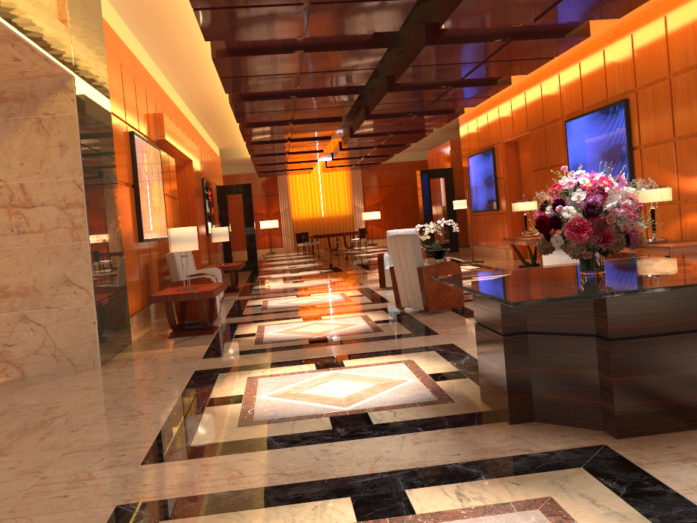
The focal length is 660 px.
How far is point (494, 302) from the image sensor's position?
371 centimetres

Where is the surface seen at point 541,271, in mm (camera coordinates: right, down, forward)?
(1256, 65, 4329)

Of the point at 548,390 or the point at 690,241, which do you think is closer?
the point at 548,390

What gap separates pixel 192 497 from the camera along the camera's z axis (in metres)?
3.02

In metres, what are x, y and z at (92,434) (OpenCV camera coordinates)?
(-1.57, 1.07, 4.13)

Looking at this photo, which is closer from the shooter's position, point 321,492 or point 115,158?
point 321,492

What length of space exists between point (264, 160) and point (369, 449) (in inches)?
703

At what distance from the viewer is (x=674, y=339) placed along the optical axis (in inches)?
130

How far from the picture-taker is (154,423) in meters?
4.26

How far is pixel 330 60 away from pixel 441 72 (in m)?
2.09

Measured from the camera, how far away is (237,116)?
480 inches

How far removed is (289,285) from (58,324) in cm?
714

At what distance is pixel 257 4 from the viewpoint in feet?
20.1

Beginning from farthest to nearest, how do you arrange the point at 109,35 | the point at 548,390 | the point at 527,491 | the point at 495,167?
the point at 495,167 > the point at 109,35 > the point at 548,390 > the point at 527,491

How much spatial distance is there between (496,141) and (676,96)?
6.82 metres

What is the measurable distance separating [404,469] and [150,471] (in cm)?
129

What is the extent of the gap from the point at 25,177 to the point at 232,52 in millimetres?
3001

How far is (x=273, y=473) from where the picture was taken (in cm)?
323

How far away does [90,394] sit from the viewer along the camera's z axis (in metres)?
5.23

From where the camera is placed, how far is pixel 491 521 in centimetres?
255

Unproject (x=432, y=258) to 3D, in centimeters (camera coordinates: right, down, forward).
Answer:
(129, -4, 1024)

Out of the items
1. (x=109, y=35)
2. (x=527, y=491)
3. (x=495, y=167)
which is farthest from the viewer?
(x=495, y=167)

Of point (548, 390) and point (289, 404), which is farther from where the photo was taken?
point (289, 404)
